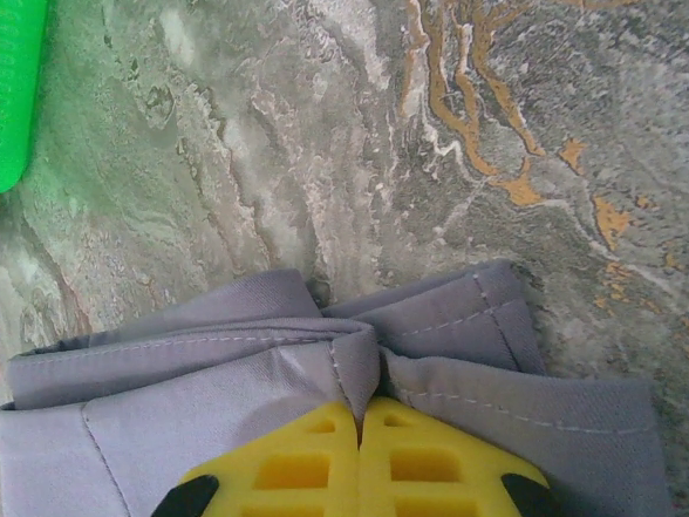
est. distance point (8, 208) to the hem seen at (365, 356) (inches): 13
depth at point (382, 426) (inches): 3
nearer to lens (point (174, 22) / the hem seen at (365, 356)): hem seen at (365, 356)
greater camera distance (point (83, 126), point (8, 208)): point (8, 208)
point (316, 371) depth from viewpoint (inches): 4
